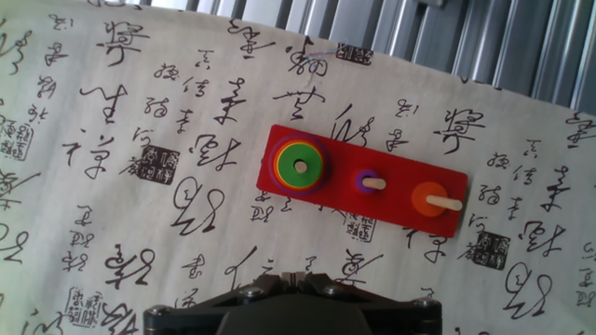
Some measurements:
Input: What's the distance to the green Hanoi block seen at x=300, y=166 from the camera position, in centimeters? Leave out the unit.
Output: 30.7
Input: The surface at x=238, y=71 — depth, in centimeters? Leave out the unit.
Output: 37.4
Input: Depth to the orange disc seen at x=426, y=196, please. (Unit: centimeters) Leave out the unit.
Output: 36.2
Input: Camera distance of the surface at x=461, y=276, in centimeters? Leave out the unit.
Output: 38.2
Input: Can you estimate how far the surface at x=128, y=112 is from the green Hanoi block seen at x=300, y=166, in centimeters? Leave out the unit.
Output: 16.8
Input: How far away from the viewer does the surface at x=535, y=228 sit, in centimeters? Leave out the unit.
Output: 38.8
